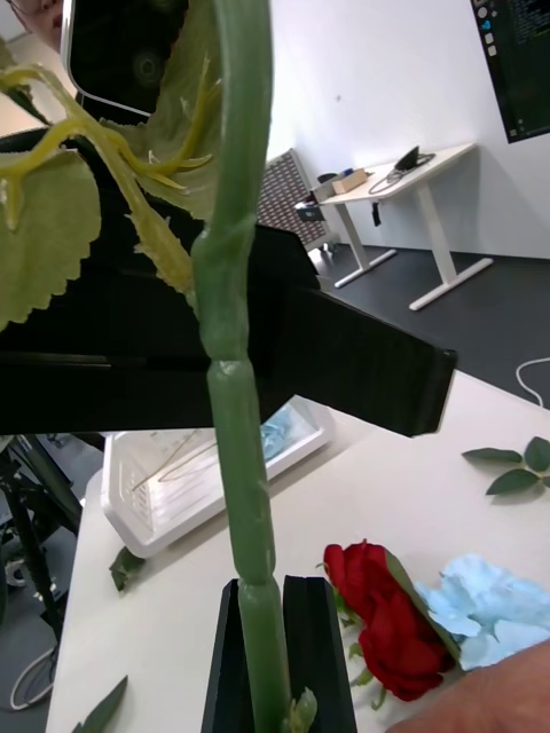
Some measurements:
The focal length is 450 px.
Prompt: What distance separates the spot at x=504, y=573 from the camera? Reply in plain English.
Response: Seen from the camera, the spot at x=504, y=573 lies at a depth of 13.8 in.

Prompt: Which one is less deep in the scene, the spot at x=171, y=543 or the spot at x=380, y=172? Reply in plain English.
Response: Between the spot at x=171, y=543 and the spot at x=380, y=172, the one that comes first in depth is the spot at x=171, y=543.

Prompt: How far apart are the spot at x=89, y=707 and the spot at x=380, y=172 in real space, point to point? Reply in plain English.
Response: The 3D distance between the spot at x=89, y=707 and the spot at x=380, y=172 comes to 113.2 in.

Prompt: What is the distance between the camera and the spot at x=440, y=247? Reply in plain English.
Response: The spot at x=440, y=247 appears at a camera distance of 99.3 in.

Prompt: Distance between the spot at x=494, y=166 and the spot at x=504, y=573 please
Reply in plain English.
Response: The estimated distance from the spot at x=504, y=573 to the spot at x=494, y=166 is 94.0 in.

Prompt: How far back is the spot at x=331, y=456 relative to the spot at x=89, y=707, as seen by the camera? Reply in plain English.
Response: Depth-wise, the spot at x=331, y=456 exceeds the spot at x=89, y=707 by 7.1 in.

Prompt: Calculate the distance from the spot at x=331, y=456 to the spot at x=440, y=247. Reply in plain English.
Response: Measured point to point, the spot at x=331, y=456 and the spot at x=440, y=247 are 85.8 in apart.

